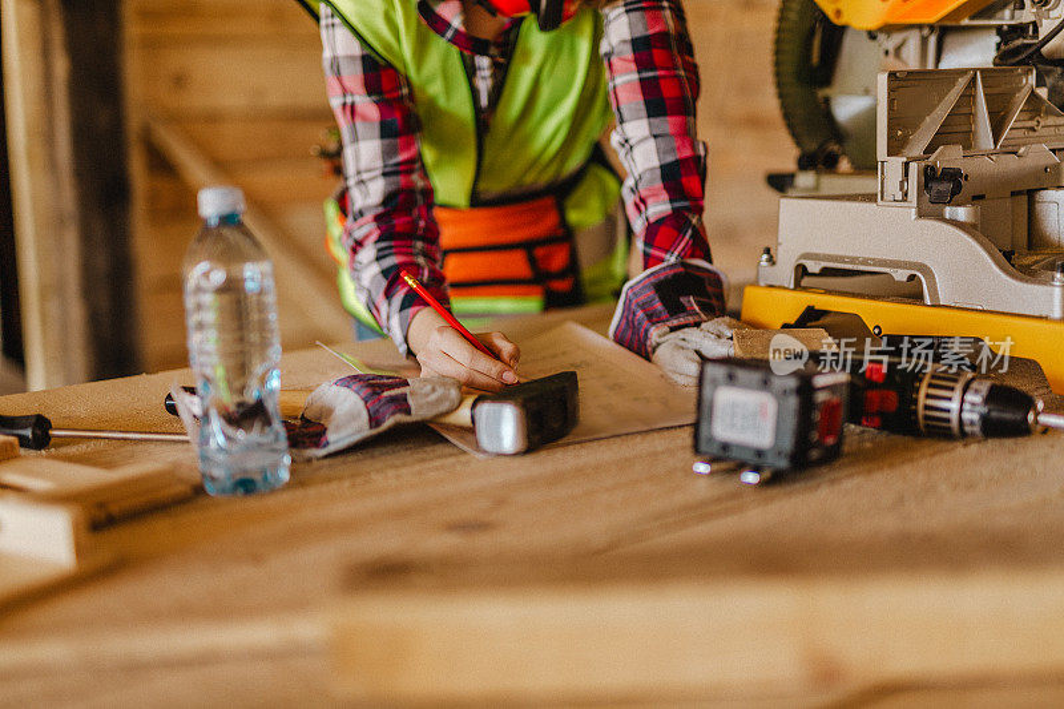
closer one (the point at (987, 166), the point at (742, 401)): point at (742, 401)
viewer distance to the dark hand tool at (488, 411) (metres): 1.17
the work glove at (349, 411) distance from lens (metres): 1.20
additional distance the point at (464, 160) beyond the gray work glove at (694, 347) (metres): 0.38
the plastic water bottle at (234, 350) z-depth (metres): 1.17
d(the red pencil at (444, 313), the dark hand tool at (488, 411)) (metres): 0.23
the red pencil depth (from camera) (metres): 1.38
